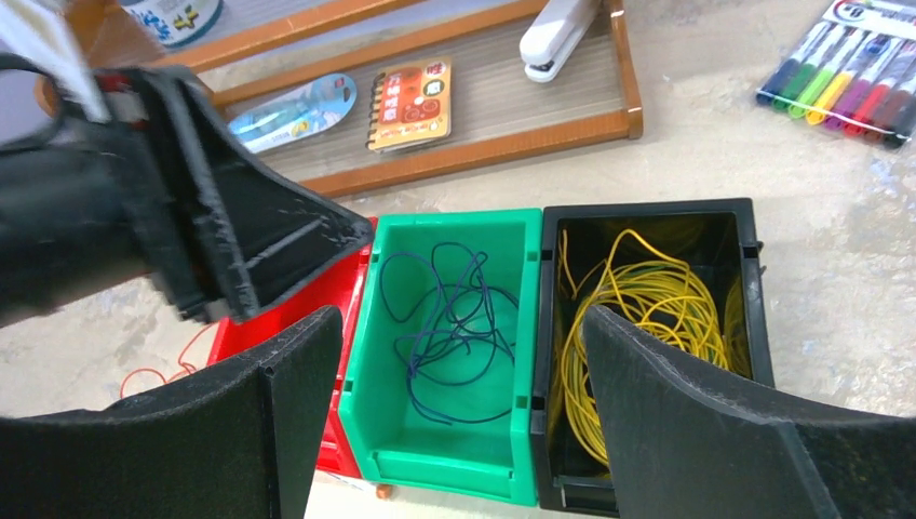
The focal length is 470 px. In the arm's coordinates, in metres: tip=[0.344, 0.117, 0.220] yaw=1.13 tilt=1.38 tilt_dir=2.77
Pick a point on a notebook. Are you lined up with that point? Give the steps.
Notebook: at (408, 104)
Spot straight below the gripper: (540, 395)
Error right in the picture ≈ -0.114 m
Error up in the picture ≈ 0.293 m
Picture right, in the arm's axes = (cos(yaw), sin(yaw)) = (cos(1.13), sin(1.13)) = (0.427, 0.904)
Picture up, in the arm's axes = (-sin(yaw), cos(yaw)) = (-0.904, 0.427)
Move = error right × picture right + error up × picture up = -0.114 × (0.427, 0.904) + 0.293 × (-0.904, 0.427) = (-0.314, 0.022) m
Target = tip + move = (0.344, 0.117) + (-0.314, 0.022) = (0.030, 0.139) m
Distance to move = √((-0.314)² + 0.022²) = 0.315 m
Lined up (within 0.02 m)? 0.315 ≥ 0.02, so no
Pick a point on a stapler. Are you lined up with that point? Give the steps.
Stapler: at (556, 32)
Spot straight below the gripper: (540, 395)
Error right in the picture ≈ 0.035 m
Error up in the picture ≈ 0.301 m
Picture right, in the arm's axes = (cos(yaw), sin(yaw)) = (cos(1.13), sin(1.13)) = (0.427, 0.904)
Picture up, in the arm's axes = (-sin(yaw), cos(yaw)) = (-0.904, 0.427)
Move = error right × picture right + error up × picture up = 0.035 × (0.427, 0.904) + 0.301 × (-0.904, 0.427) = (-0.257, 0.160) m
Target = tip + move = (0.344, 0.117) + (-0.257, 0.160) = (0.087, 0.277) m
Distance to move = √((-0.257)² + 0.160²) = 0.303 m
Lined up (within 0.02 m)? 0.303 ≥ 0.02, so no
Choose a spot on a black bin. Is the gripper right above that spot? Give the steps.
Black bin: at (648, 216)
Spot straight below the gripper: (540, 395)
Error right in the picture ≈ 0.074 m
Error up in the picture ≈ 0.100 m
Picture right, in the arm's axes = (cos(yaw), sin(yaw)) = (cos(1.13), sin(1.13)) = (0.427, 0.904)
Picture up, in the arm's axes = (-sin(yaw), cos(yaw)) = (-0.904, 0.427)
Move = error right × picture right + error up × picture up = 0.074 × (0.427, 0.904) + 0.100 × (-0.904, 0.427) = (-0.059, 0.110) m
Target = tip + move = (0.344, 0.117) + (-0.059, 0.110) = (0.285, 0.227) m
Distance to move = √((-0.059)² + 0.110²) = 0.125 m
Lined up (within 0.02 m)? 0.125 ≥ 0.02, so no
